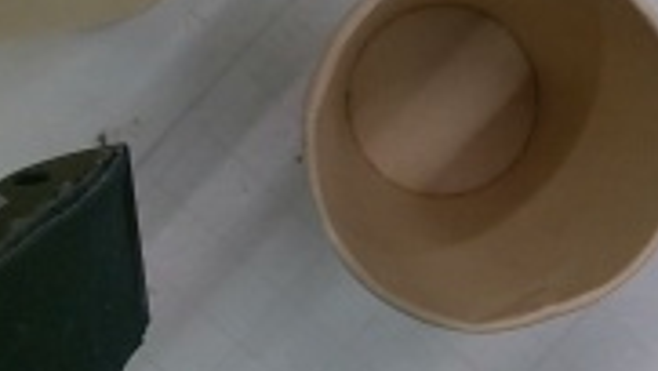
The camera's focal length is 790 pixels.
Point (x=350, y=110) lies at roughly 21.9 centimeters from the camera.
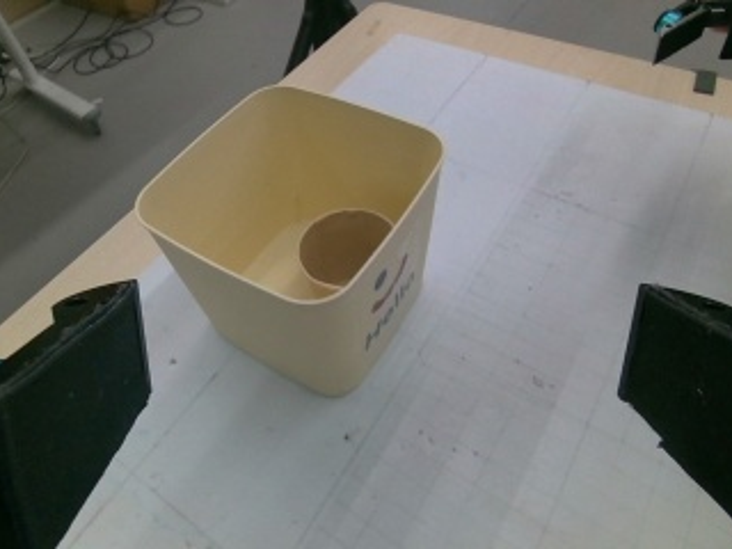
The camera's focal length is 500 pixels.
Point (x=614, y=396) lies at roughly 36.6 centimeters from the camera.
